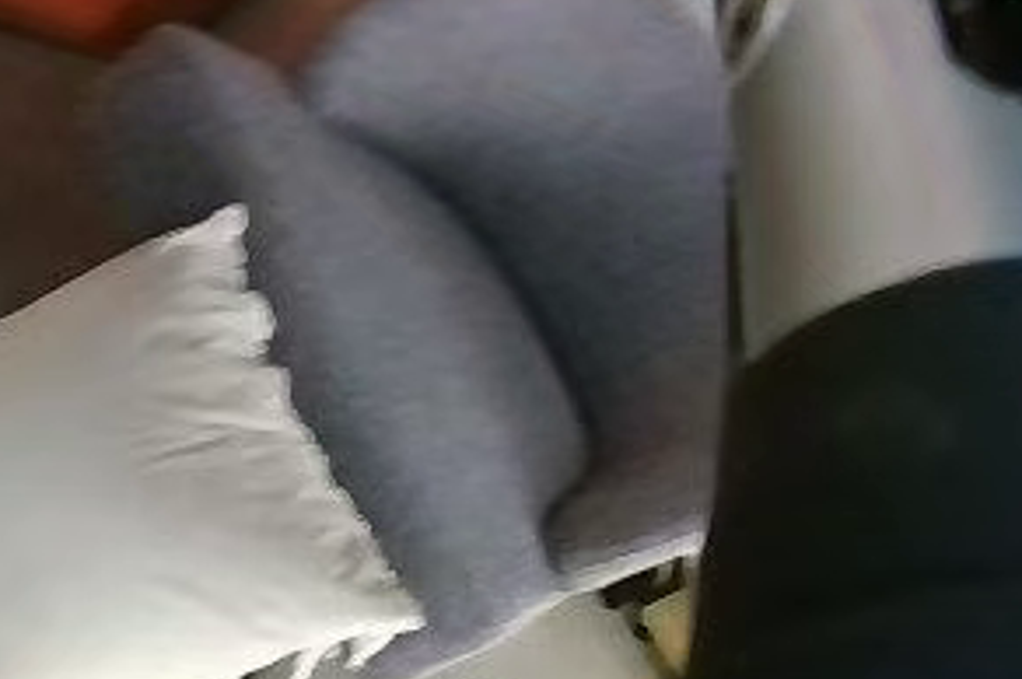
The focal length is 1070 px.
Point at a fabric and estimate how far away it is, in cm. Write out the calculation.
Pixel: (428, 390)
Edge pixels: (199, 35), (515, 624)
Size in pixels = sqrt((515 - 199)^2 + (624 - 35)^2) = 668 px
Actual size: about 60.8 cm
Distance = focal length * actual size / size in pixels = 1070 * 60.8 / 668 = 97.4 cm
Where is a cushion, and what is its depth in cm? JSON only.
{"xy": [103, 505], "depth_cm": 81.6}
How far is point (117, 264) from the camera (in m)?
0.891
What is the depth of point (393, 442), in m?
0.922
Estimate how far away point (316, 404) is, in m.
0.931
